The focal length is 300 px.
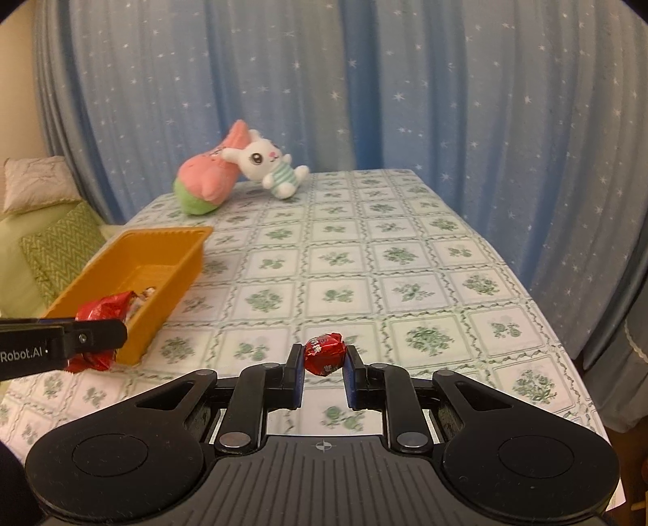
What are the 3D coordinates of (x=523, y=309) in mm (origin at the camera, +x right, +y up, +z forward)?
(267, -39, 338)

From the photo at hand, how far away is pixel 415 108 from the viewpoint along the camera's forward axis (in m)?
0.742

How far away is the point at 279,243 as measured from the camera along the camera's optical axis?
0.517 meters

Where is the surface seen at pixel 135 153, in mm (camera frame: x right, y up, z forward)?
(-820, 553, 1056)

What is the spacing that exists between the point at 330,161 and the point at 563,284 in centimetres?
103.7

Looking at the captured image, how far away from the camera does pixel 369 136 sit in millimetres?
843

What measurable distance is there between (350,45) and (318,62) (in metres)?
0.122

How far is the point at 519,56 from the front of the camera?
527 mm

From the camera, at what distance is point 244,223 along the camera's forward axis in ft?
1.962

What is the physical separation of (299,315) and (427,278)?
7.36 inches

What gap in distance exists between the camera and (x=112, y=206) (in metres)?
1.255

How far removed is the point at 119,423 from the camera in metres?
0.054

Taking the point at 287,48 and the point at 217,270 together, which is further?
the point at 287,48

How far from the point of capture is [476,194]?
2.795ft

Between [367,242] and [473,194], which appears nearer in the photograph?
[367,242]

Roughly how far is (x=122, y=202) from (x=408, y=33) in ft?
4.682

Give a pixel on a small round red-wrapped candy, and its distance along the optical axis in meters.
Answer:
[325,353], 0.130 meters

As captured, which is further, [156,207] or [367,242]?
[156,207]
